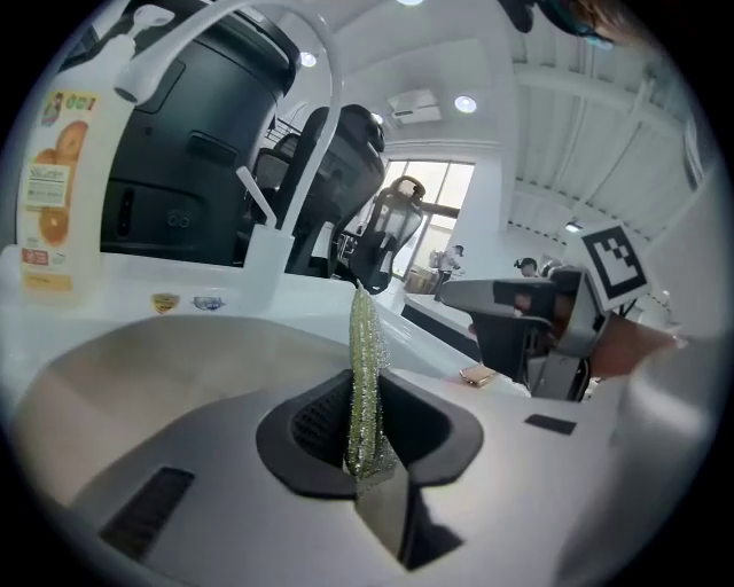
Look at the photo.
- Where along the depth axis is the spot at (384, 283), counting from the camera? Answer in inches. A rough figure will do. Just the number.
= 51
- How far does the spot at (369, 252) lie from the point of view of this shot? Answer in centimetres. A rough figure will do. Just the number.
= 115
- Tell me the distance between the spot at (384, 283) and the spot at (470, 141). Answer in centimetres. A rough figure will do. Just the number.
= 539
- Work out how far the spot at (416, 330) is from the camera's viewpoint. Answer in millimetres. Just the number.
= 332
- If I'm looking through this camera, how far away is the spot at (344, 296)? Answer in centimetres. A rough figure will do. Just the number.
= 40
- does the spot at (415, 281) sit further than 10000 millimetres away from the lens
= Nope.
